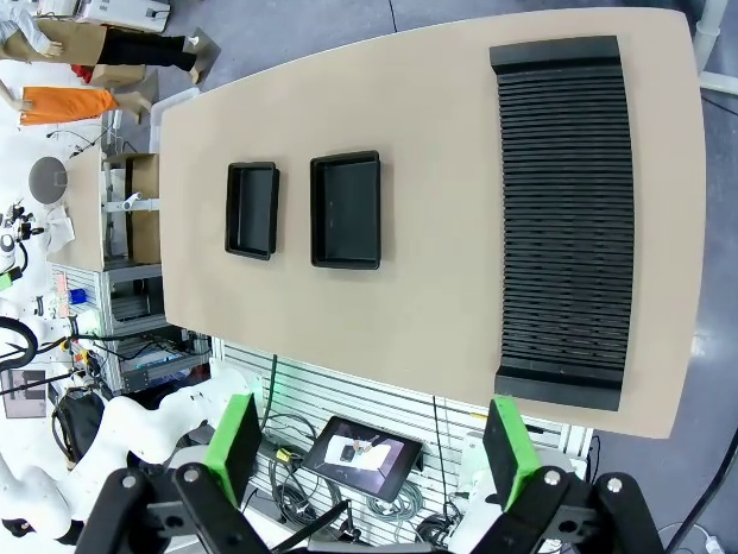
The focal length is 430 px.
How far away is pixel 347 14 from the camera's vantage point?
164.7cm

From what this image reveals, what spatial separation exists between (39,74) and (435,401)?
3672mm

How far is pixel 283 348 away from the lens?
2.804 feet

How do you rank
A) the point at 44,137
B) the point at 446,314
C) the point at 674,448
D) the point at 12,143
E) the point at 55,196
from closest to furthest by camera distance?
the point at 446,314 → the point at 674,448 → the point at 55,196 → the point at 12,143 → the point at 44,137

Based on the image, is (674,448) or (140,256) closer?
(674,448)

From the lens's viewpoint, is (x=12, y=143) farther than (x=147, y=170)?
Yes

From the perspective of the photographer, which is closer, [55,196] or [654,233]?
[654,233]

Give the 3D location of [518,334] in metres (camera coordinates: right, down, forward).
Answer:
(0.209, 0.079, 0.564)

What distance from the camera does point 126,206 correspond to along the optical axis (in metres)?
1.80

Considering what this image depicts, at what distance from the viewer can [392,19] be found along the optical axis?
1.54m

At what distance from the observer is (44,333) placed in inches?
81.86

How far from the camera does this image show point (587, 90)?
18.37 inches

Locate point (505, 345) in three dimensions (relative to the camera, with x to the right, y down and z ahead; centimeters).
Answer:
(19.4, 9.6, 57.7)

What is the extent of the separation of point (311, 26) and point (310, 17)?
0.187 ft

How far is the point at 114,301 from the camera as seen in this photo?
2.31 m

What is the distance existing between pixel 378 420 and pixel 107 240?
2.27m

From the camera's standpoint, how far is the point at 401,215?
2.198ft

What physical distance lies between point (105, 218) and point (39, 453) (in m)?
2.03

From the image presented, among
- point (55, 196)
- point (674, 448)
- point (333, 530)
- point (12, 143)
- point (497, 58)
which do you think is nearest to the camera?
point (497, 58)

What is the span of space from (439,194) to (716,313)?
1.14 metres

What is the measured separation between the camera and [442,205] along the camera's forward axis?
0.63 meters

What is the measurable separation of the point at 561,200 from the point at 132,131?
129.64 inches

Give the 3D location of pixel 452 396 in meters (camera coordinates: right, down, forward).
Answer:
(0.134, 0.191, 0.656)
